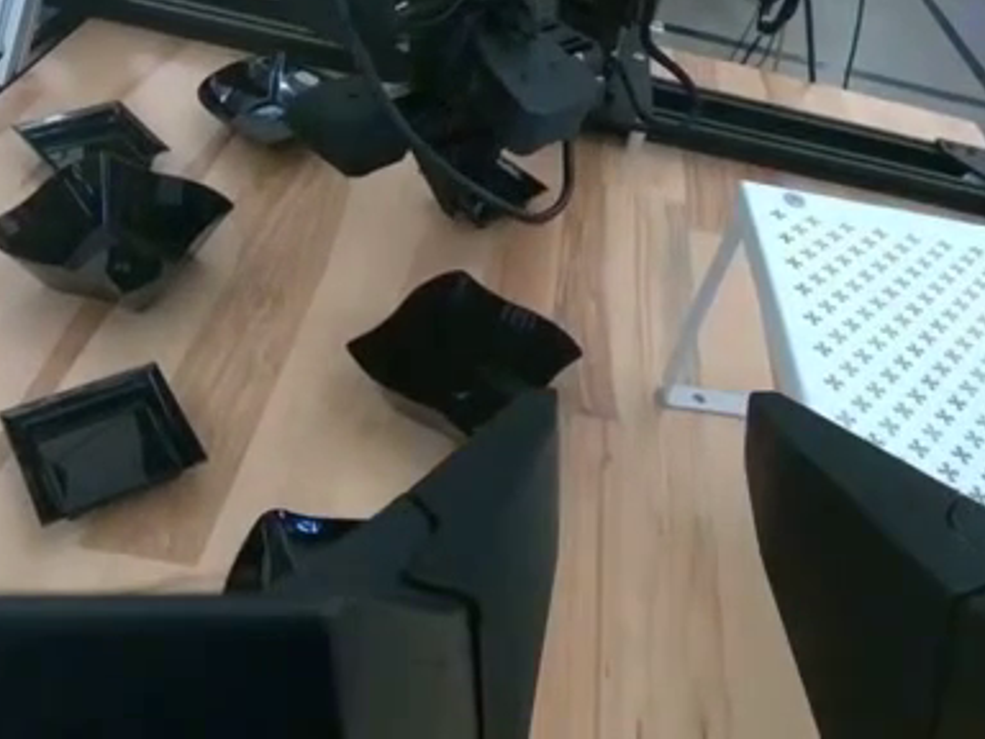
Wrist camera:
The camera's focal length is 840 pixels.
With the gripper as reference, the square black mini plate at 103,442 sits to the left.
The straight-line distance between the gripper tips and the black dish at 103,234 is 41 cm.
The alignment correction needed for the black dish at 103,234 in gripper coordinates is 26 cm left and 7 cm down.
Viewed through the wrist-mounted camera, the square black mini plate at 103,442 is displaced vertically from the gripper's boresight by 13 cm down.
